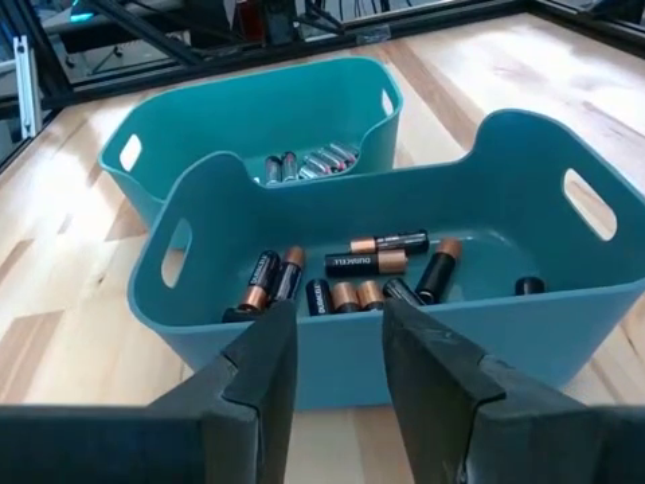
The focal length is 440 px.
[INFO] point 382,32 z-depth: 67 cm
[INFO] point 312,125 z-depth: 40 cm
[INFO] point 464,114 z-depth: 43 cm
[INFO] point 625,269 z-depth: 18 cm
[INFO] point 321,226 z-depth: 29 cm
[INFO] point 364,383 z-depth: 19 cm
